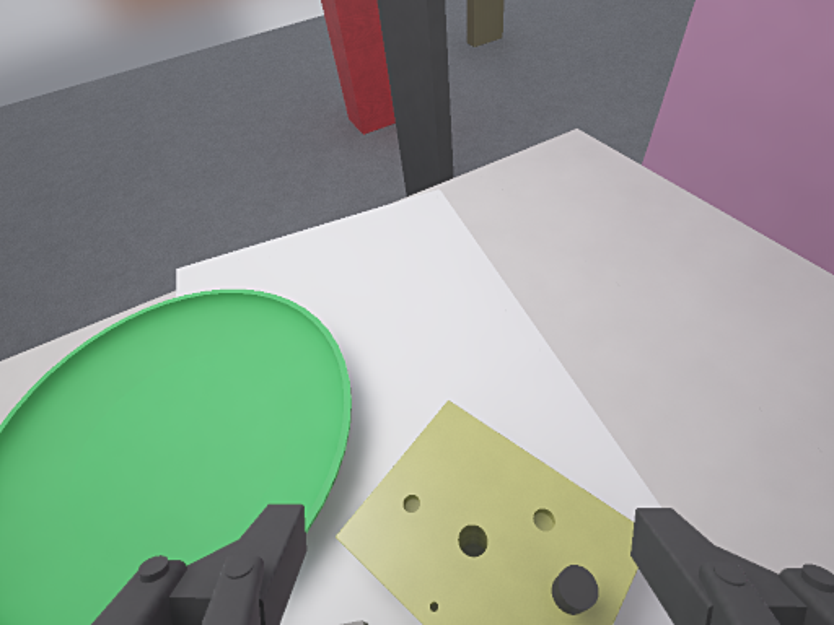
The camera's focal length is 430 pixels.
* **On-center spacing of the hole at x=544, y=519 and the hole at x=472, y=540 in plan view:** 3.7 centimeters
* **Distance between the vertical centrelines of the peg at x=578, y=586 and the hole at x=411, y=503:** 8.2 centimeters
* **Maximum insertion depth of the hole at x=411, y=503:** 0.8 centimeters
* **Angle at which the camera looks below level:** 50 degrees
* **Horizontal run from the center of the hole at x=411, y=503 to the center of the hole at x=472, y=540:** 3.5 centimeters
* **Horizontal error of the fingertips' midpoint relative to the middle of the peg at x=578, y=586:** 4.3 centimeters
